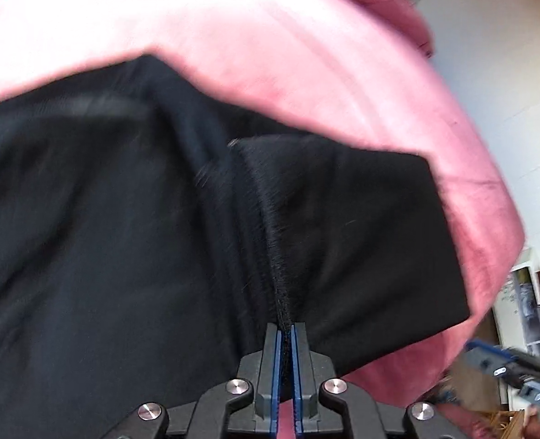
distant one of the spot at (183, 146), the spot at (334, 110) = the spot at (334, 110)
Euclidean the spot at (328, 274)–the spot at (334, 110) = 0.23 m
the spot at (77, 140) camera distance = 0.15 m
